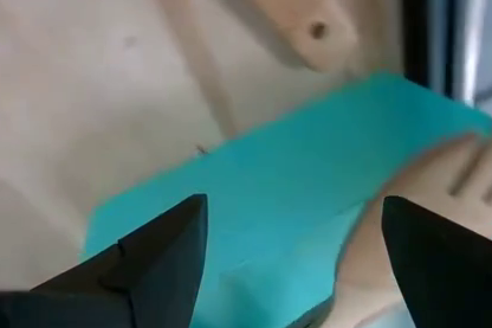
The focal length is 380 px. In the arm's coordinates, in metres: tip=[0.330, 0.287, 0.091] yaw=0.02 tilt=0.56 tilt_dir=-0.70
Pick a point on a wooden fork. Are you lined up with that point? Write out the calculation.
Wooden fork: pixel (470, 185)
Going straight down, the gripper lands at: (206, 86)
Gap right in the image ≈ 0.083 m
Gap up in the image ≈ -0.026 m
Image right, in the arm's axes = (cos(yaw), sin(yaw)) = (cos(0.02), sin(0.02)) = (1.000, 0.020)
Image up, in the arm's axes = (-sin(yaw), cos(yaw)) = (-0.020, 1.000)
Move = gap right * image right + gap up * image up = 0.083 * (1.000, 0.020) + (-0.026) * (-0.020, 1.000) = (0.084, -0.024) m
Goal = tip + move = (0.330, 0.287) + (0.084, -0.024) = (0.414, 0.263) m
Length of the move = sqrt(0.084^2 + (-0.024)^2) = 0.087 m
Lined up (within 0.02 m)? 0.087 >= 0.02, so no
